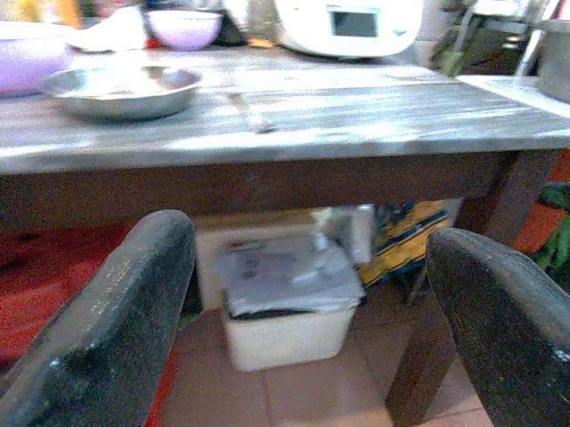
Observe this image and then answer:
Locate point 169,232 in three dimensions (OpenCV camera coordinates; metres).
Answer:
(-0.028, 0.005, 0.085)

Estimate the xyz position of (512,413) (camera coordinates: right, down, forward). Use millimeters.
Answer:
(42, 38, 67)

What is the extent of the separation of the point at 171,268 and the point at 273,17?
0.95 m

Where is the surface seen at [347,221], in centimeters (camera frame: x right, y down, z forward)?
(15.1, 2.6, 93.6)

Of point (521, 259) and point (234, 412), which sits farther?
point (234, 412)

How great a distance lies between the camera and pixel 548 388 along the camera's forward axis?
58 millimetres

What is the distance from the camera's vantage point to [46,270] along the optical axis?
21.09 inches

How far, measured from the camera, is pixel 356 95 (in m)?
0.50

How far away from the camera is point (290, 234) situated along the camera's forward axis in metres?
0.95

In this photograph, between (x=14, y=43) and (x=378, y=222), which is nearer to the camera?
(x=14, y=43)

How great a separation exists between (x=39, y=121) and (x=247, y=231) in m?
0.60

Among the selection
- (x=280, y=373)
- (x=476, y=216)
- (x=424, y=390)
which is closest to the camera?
(x=476, y=216)

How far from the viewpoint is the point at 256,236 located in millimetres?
933

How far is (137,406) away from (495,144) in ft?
1.44

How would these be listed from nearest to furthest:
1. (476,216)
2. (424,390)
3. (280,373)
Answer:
(476,216) → (424,390) → (280,373)

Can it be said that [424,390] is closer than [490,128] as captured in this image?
No

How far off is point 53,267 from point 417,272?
88.5 cm

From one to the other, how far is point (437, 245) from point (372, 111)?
14.79 inches

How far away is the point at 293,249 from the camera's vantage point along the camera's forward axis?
90.8 cm

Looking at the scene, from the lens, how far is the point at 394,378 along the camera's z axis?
2.628 ft

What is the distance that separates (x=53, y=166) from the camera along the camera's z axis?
1.017ft

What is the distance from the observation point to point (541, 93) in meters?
0.60

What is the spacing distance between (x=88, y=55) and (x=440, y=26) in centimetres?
91.2
